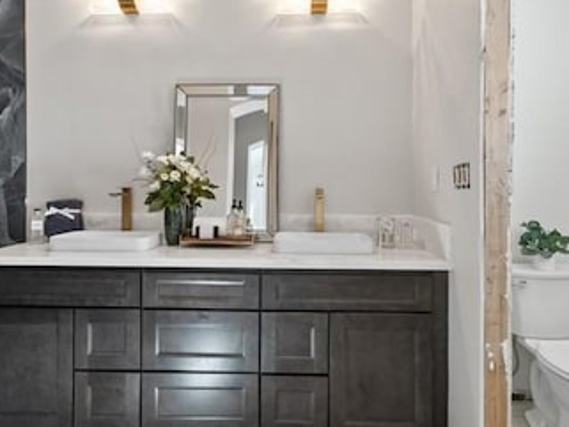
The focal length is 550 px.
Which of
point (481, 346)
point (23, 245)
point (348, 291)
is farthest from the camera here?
point (23, 245)

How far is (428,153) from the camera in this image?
98.4 inches

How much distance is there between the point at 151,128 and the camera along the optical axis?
2.87m

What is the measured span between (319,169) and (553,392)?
145 cm

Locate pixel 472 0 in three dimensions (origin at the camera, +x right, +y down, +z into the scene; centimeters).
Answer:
(66, -74, 189)

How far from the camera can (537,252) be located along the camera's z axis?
273 cm

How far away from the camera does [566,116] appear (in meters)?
2.85

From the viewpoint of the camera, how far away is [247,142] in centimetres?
284

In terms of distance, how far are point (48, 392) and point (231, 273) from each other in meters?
0.92

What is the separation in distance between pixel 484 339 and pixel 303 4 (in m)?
1.83

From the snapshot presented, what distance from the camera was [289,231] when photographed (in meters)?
2.85

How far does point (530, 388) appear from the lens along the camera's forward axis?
2.73 m

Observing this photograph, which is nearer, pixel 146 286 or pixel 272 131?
pixel 146 286

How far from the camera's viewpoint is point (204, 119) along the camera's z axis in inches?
112

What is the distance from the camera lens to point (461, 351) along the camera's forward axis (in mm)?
2089

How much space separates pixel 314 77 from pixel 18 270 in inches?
65.4

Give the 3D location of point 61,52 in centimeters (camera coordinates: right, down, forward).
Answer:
(-117, -85, 285)

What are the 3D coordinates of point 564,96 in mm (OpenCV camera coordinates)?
(1464, -615, 2845)

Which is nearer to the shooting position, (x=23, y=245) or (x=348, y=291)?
(x=348, y=291)

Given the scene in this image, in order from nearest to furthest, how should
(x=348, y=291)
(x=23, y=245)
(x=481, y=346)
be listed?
(x=481, y=346) < (x=348, y=291) < (x=23, y=245)

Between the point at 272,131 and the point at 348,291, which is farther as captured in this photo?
the point at 272,131

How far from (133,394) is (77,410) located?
0.25m

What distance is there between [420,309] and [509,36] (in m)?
1.10
